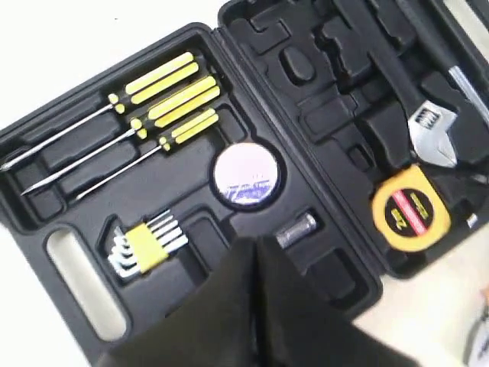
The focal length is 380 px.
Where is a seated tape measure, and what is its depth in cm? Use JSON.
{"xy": [411, 215], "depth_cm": 30.5}
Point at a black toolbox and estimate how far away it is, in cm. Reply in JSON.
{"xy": [304, 93], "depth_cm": 33.3}
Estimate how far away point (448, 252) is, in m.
0.33
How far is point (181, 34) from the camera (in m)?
0.32
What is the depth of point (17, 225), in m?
0.29
